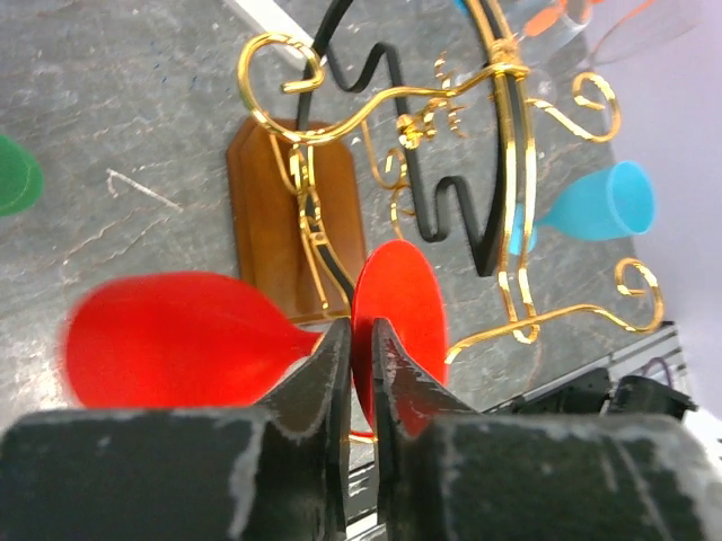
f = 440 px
Operator: Which one is closer to the lens, point (70, 200) or point (384, 188), in this image?
Robot: Point (70, 200)
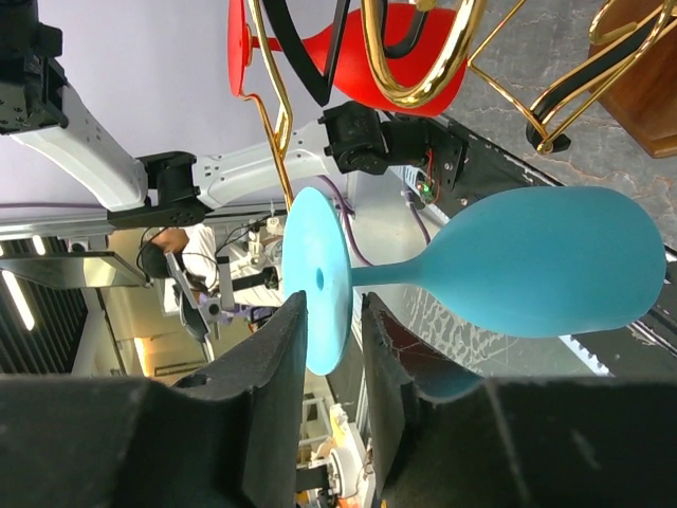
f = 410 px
Operator: Which one is closer to the lens, point (528, 301) or point (263, 356), in this image?
Robot: Point (263, 356)
